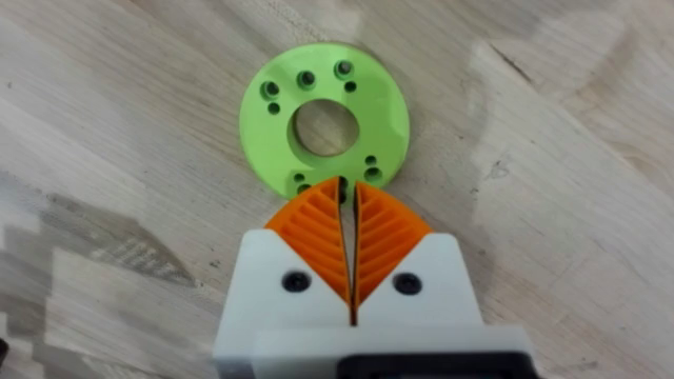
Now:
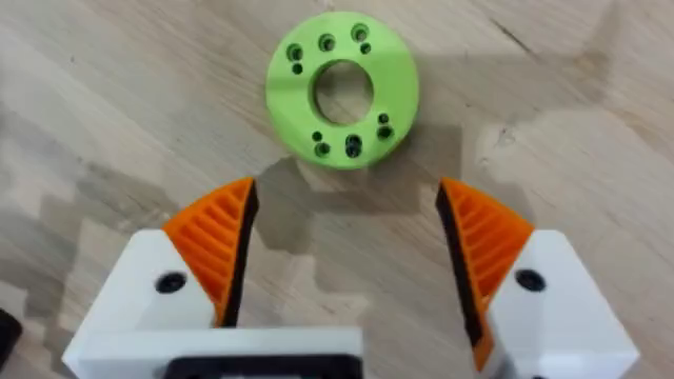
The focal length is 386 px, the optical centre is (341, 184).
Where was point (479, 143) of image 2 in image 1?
[470, 175]
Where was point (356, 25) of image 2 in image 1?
[339, 63]
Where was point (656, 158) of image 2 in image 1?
[648, 189]
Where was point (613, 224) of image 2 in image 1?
[597, 250]
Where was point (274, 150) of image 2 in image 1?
[252, 181]
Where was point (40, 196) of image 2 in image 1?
[3, 227]
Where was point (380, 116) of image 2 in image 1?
[366, 155]
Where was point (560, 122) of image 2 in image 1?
[556, 154]
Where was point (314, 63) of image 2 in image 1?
[292, 103]
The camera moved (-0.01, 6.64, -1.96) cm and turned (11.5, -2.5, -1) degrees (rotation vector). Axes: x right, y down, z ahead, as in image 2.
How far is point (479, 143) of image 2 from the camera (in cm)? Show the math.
Match in image 1: (470, 175)
Lens distortion: small
Corrected for the turn = (470, 175) rotated by (-11.5, 2.5, 1) degrees = (491, 256)
Disparity in y = 256 - 143 = 113 px
Pixels from centre = 256 - 184 = 72 px
Depth = (focal length * move down - pixels from centre * move ahead) / disparity = (386 * 6.64 - 72 * (-1.96)) / 113 = (2563.04 - (-141.12)) / 113 = 2704.16 / 113 = 23.9 cm
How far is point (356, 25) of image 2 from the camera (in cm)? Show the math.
Match in image 1: (339, 63)
Lens distortion: small
Corrected for the turn = (339, 63) rotated by (-11.5, 2.5, 1) degrees = (357, 144)
Disparity in y = 144 - 25 = 119 px
Pixels from centre = 144 - 184 = -40 px
Depth = (focal length * move down - pixels from centre * move ahead) / disparity = (386 * 6.64 - (-40) * (-1.96)) / 119 = (2563.04 - 78.4) / 119 = 2484.64 / 119 = 20.9 cm
